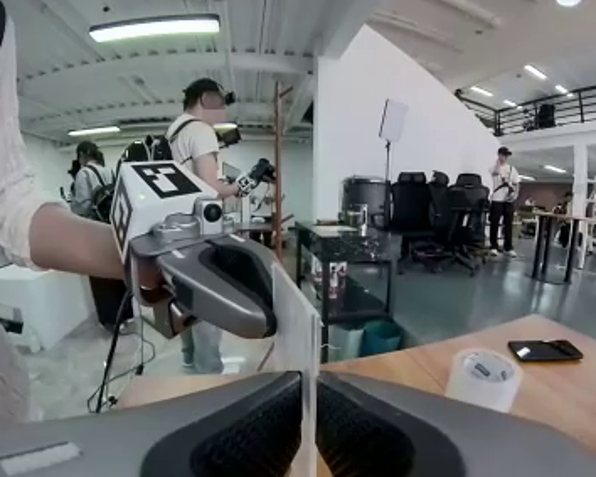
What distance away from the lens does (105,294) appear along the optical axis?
1.941 metres

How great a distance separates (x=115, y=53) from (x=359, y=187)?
345.2cm

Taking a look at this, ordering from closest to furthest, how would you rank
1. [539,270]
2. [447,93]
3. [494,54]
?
[539,270] → [447,93] → [494,54]

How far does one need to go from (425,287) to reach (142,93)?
15.848 ft

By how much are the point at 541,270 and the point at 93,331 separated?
4900 millimetres

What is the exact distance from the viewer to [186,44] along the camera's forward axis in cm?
245.8

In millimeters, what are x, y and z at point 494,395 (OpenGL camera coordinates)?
(268, -216, -260)

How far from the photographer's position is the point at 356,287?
1.995 metres

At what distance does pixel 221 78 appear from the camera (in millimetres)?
3294

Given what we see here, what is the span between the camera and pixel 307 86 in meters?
3.221

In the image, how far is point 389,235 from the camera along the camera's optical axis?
1.437 metres

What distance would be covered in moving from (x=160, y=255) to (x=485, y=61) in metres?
6.422

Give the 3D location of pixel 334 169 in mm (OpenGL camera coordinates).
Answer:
(403, 778, -2781)

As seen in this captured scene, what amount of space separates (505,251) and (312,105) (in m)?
3.982

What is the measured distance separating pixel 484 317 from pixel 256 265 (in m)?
1.876

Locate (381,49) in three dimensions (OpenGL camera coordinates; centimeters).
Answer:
(106.5, 248.4, -279.4)

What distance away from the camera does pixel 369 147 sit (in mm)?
2895

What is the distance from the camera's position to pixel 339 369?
1.375 ft

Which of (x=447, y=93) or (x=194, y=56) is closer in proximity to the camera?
(x=194, y=56)

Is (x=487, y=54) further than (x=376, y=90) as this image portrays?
Yes

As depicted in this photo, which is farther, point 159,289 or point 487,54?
point 487,54

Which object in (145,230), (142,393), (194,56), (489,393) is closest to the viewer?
(145,230)

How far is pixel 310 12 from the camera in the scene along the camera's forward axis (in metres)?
1.965
